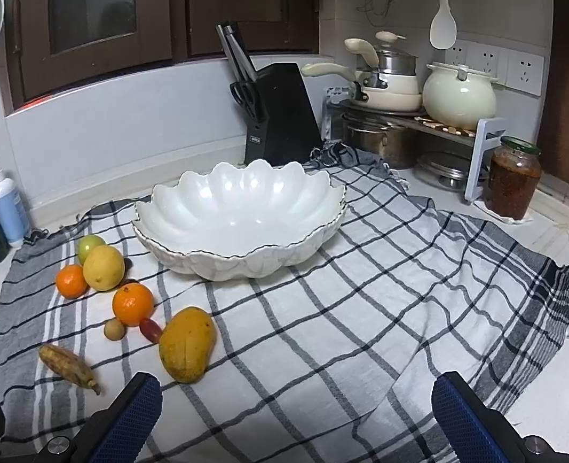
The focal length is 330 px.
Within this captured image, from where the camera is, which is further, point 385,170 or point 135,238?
point 385,170

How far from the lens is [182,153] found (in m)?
0.694

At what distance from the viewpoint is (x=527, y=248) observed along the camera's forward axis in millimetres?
417

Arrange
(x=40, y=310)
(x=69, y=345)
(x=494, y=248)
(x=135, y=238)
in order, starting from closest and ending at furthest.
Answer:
1. (x=69, y=345)
2. (x=40, y=310)
3. (x=494, y=248)
4. (x=135, y=238)

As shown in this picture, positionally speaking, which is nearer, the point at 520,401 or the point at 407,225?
the point at 520,401

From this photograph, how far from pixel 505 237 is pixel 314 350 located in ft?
1.208

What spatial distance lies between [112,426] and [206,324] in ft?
0.722

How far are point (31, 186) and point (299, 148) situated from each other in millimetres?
585

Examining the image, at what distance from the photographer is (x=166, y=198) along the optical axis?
0.482 meters

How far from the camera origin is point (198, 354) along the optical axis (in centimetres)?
26.1

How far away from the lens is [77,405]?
22.9cm

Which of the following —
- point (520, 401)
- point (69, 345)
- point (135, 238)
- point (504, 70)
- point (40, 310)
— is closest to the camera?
point (520, 401)

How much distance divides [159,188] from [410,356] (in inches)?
16.18

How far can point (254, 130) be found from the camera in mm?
685

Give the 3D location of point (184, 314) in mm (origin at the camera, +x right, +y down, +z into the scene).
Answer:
(-93, 75, 288)

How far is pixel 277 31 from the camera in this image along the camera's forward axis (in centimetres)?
74.3

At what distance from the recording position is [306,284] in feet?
1.229

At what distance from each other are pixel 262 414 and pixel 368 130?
57.5cm

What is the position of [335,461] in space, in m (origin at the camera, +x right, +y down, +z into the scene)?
(0.039, 0.176, 0.208)

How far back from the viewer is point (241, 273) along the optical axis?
0.347 meters

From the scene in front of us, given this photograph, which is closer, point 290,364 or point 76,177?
point 290,364

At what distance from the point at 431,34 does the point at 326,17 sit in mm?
306

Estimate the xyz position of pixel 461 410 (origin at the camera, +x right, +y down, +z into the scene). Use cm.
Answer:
(5.1, 4.9, 7.4)
